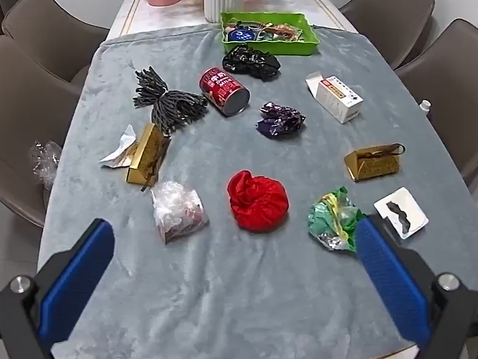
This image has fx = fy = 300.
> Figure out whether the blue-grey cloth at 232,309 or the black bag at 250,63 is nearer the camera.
blue-grey cloth
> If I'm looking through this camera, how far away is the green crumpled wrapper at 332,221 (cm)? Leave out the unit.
37.5
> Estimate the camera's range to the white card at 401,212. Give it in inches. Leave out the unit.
16.0
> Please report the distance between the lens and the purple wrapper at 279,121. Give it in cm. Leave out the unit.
52.3
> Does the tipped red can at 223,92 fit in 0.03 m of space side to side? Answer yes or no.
no
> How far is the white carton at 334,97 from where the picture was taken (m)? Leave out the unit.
0.552
